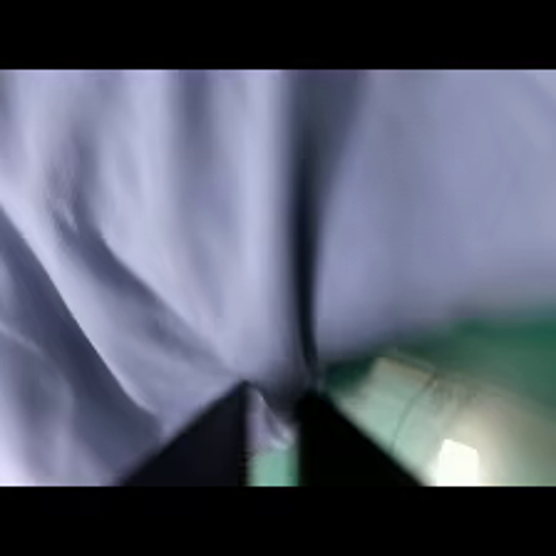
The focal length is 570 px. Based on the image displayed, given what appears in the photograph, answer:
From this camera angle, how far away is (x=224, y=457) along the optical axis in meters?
0.117

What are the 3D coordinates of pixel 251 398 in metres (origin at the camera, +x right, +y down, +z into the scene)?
(0.003, 0.024, 0.154)

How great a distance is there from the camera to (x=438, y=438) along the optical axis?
15.2 centimetres

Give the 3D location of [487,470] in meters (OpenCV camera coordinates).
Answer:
(0.063, 0.041, 0.145)

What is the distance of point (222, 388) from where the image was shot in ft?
0.603

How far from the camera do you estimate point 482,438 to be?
0.142 meters

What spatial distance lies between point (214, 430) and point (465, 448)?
0.067m

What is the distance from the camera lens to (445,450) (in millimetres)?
152

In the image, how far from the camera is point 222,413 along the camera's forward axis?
139 millimetres

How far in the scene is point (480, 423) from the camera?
0.140m

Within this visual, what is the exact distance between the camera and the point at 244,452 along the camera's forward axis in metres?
0.141

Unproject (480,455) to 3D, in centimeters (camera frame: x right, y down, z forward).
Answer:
(6.1, 3.7, 14.5)

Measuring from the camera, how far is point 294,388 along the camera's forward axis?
15.4 centimetres
